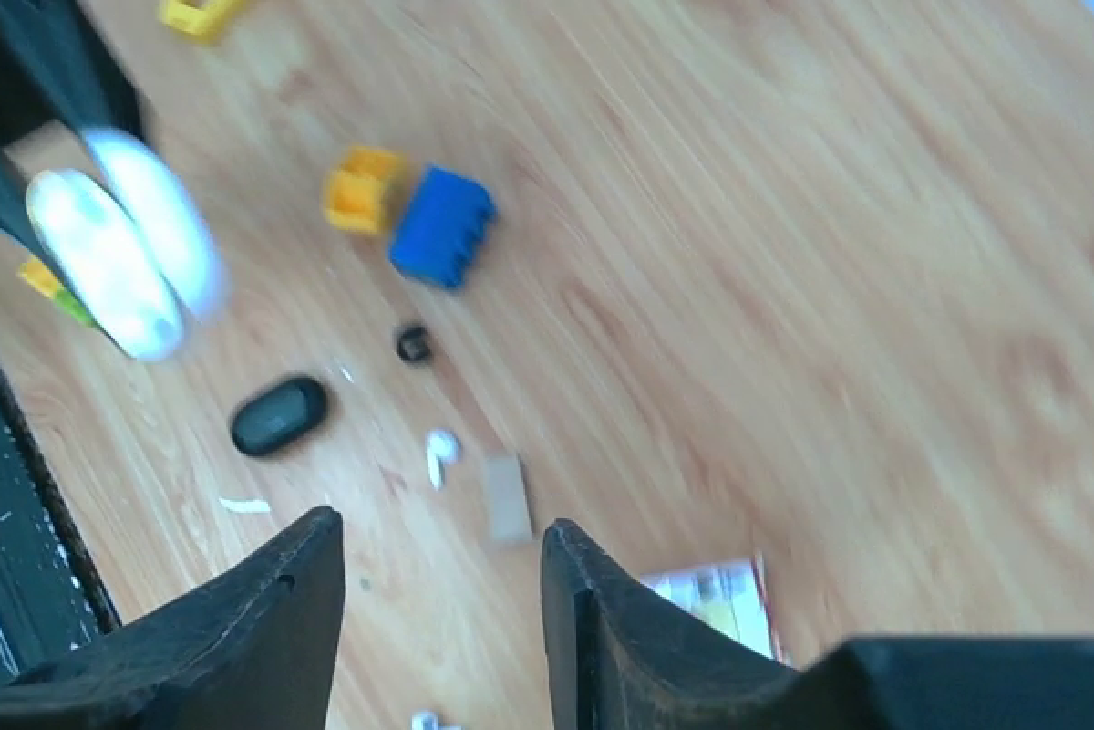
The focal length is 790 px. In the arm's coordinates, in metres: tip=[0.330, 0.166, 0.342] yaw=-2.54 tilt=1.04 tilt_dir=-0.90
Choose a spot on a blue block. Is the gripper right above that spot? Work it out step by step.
Blue block: at (438, 236)
Where the gripper would land: (534, 549)
Error right in the image ≈ -0.053 m
Error up in the image ≈ 0.187 m
Image right, in the arm's axes = (cos(yaw), sin(yaw)) = (cos(-2.54), sin(-2.54)) = (-0.824, -0.566)
Image up, in the arm's axes = (-sin(yaw), cos(yaw)) = (0.566, -0.824)
Move = error right × image right + error up × image up = -0.053 × (-0.824, -0.566) + 0.187 × (0.566, -0.824) = (0.150, -0.124) m
Target = tip + move = (0.330, 0.166) + (0.150, -0.124) = (0.480, 0.042) m
Length of the move = √(0.150² + (-0.124)²) = 0.195 m
Lined up (within 0.02 m)? 0.195 ≥ 0.02, so no
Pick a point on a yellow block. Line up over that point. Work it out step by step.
Yellow block: at (363, 187)
Where the gripper would land: (534, 549)
Error right in the image ≈ -0.096 m
Error up in the image ≈ 0.215 m
Image right, in the arm's axes = (cos(yaw), sin(yaw)) = (cos(-2.54), sin(-2.54)) = (-0.824, -0.566)
Image up, in the arm's axes = (-sin(yaw), cos(yaw)) = (0.566, -0.824)
Move = error right × image right + error up × image up = -0.096 × (-0.824, -0.566) + 0.215 × (0.566, -0.824) = (0.201, -0.123) m
Target = tip + move = (0.330, 0.166) + (0.201, -0.123) = (0.531, 0.043) m
Length of the move = √(0.201² + (-0.123)²) = 0.236 m
Already lined up (within 0.02 m)? 0.236 ≥ 0.02, so no
